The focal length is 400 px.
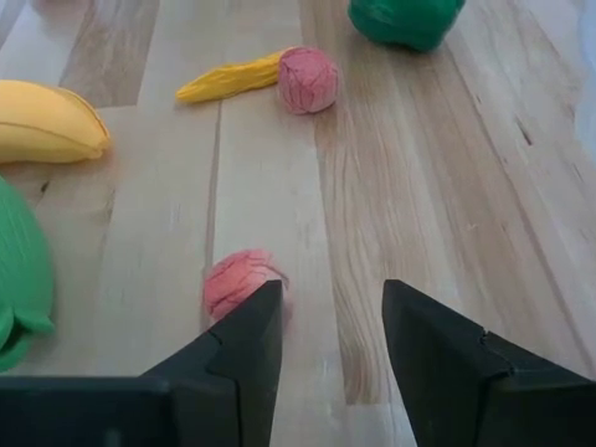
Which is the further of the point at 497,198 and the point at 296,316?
the point at 497,198

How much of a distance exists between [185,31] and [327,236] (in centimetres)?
16.1

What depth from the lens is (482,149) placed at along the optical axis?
178mm

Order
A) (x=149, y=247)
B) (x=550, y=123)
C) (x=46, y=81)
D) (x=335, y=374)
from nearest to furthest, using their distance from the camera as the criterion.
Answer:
1. (x=335, y=374)
2. (x=149, y=247)
3. (x=550, y=123)
4. (x=46, y=81)

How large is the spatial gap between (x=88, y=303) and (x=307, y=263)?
8.1 cm

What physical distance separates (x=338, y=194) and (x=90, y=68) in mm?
159

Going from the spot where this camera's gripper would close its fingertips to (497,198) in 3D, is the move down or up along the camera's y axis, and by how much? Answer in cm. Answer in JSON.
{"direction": "up", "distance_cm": 2.9}

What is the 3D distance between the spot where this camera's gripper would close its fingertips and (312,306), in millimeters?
35

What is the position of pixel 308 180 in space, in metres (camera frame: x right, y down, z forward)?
(0.004, -0.018, 0.172)

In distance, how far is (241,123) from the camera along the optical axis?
0.631 feet

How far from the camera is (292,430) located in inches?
4.81

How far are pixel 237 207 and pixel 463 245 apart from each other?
0.293ft

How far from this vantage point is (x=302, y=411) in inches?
4.90

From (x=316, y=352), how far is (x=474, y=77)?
0.159 m

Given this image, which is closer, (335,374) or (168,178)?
(335,374)

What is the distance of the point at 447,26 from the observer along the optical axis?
19.7 cm

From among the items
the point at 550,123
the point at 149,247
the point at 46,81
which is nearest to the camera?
the point at 149,247

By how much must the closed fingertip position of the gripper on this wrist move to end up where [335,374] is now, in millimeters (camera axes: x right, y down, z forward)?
(2, 29, 21)

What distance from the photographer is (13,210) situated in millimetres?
137

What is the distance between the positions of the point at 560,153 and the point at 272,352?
160 millimetres

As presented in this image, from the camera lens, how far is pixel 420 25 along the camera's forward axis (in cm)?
19.5

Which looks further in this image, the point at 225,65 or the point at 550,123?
the point at 225,65

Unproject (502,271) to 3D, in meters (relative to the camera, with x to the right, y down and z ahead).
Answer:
(0.074, 0.017, 0.146)

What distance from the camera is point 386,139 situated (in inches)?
7.20

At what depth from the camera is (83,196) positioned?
172 millimetres

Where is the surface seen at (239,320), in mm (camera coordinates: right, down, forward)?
(-11, 19, 78)

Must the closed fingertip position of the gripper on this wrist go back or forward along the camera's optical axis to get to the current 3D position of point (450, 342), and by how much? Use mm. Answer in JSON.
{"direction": "back", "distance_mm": 40}
